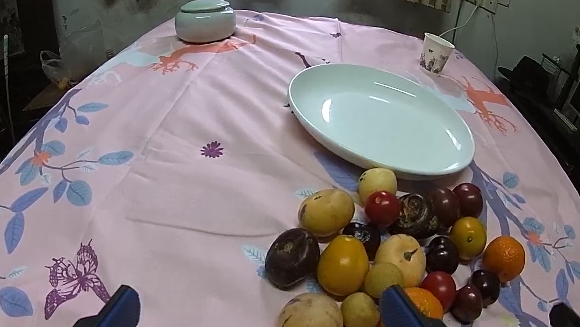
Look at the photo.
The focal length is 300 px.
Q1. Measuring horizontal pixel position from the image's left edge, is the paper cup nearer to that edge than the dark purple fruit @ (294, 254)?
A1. No

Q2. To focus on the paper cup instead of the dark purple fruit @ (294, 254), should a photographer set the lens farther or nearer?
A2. Farther

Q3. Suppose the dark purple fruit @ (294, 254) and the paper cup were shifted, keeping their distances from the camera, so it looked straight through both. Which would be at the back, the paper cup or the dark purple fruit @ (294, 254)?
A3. The paper cup

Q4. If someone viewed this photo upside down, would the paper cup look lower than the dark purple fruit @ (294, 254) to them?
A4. Yes

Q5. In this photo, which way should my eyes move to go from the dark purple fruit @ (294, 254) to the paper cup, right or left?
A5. Right

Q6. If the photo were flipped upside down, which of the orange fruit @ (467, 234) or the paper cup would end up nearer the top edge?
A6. The orange fruit

